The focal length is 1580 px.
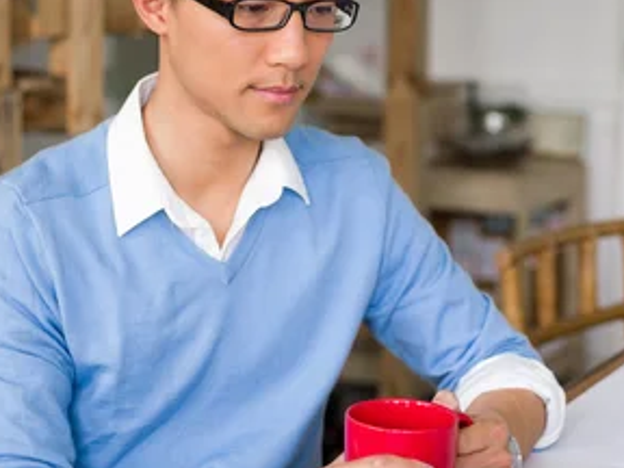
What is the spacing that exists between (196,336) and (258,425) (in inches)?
5.0

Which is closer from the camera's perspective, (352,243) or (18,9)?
(352,243)

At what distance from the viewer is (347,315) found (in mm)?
1682

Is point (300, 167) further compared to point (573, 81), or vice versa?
point (573, 81)

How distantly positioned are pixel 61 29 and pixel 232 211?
1746mm

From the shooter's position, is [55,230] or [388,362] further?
[388,362]

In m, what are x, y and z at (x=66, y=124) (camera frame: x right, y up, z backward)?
(-0.51, 0.23, -3.32)

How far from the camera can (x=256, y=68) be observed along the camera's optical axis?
1521 mm

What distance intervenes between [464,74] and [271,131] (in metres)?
3.66

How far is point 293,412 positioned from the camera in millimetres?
1636

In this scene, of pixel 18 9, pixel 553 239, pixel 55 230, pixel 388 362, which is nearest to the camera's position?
pixel 55 230

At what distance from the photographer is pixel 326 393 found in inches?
65.8

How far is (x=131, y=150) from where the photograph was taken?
157 centimetres

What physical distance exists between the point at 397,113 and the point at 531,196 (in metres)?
0.47

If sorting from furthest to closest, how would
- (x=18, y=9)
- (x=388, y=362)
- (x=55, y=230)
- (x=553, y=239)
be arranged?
(x=388, y=362) → (x=18, y=9) → (x=553, y=239) → (x=55, y=230)

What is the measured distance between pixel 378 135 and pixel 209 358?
3.27m

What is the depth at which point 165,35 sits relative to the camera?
5.21 ft

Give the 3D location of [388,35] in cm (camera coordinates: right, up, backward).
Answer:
(23, 60, -477)

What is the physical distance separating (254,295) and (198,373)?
97 mm

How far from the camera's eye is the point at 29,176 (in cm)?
152

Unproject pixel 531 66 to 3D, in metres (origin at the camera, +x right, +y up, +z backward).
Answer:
(0.71, 0.54, -5.04)

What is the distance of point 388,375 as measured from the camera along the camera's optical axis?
455 centimetres

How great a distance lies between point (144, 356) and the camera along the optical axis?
60.7 inches
